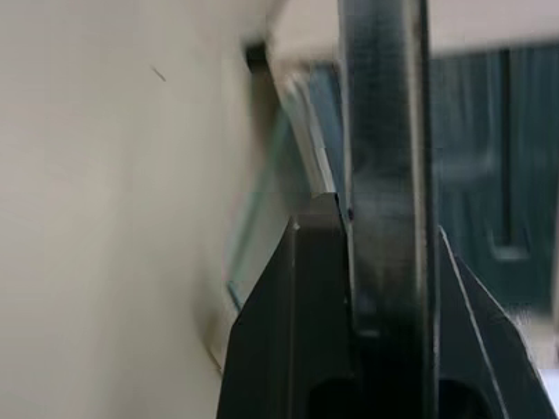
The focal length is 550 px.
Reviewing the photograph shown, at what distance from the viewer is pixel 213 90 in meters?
0.248

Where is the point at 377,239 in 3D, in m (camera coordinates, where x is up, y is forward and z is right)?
(-0.003, 0.057, 0.010)

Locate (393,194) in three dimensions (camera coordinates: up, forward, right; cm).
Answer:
(0.2, 5.6, 1.2)

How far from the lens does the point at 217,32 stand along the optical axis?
25.5 cm

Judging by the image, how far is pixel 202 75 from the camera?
0.784 feet

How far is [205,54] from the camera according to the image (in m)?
0.241

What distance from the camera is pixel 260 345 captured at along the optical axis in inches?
2.56

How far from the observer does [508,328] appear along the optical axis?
0.066 meters

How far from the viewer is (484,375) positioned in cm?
6.1

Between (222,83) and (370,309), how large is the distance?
0.697 ft

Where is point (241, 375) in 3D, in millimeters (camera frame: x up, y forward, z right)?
(-19, 63, -4)

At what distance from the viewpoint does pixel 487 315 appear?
0.222 feet

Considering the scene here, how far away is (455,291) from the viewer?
0.226 feet
